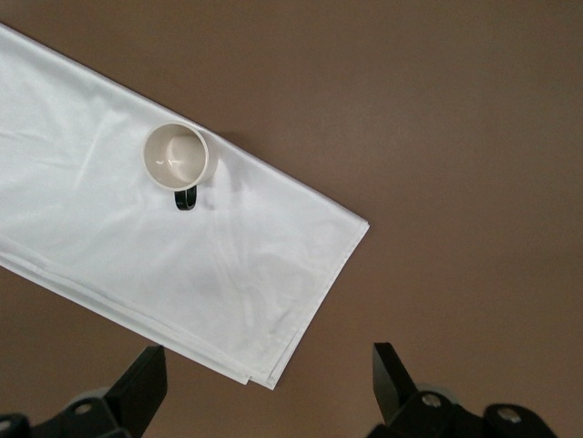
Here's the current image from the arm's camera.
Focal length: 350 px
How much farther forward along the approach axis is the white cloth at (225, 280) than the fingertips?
Approx. 16.5 in.

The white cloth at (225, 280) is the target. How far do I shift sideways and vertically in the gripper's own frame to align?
It's 3.9 in left and 3.5 in down in the gripper's frame.

